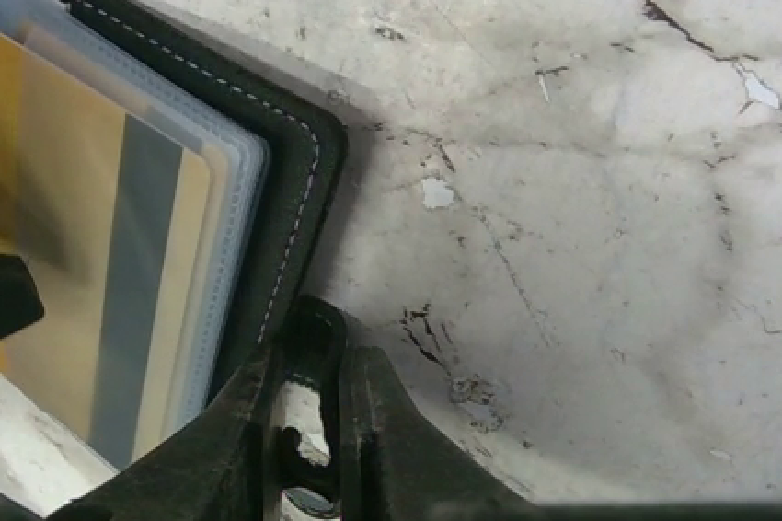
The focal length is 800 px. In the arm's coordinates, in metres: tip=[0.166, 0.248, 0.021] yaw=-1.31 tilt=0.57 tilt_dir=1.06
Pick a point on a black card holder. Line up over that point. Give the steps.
Black card holder: at (287, 120)
Where the gripper would land: (341, 335)
Gap right in the picture ≈ -0.006 m
Gap up in the picture ≈ 0.045 m
Picture right, in the arm's axes = (cos(yaw), sin(yaw)) = (cos(-1.31), sin(-1.31)) = (0.258, -0.966)
Picture up, in the arm's axes = (-sin(yaw), cos(yaw)) = (0.966, 0.258)
Move = gap right · picture right + gap up · picture up = -0.006 · (0.258, -0.966) + 0.045 · (0.966, 0.258) = (0.042, 0.017) m
Target = tip + move = (0.166, 0.248) + (0.042, 0.017) = (0.208, 0.265) m
Distance to move = √(0.042² + 0.017²) = 0.045 m
Lined up already (within 0.02 m)? 0.045 ≥ 0.02, so no
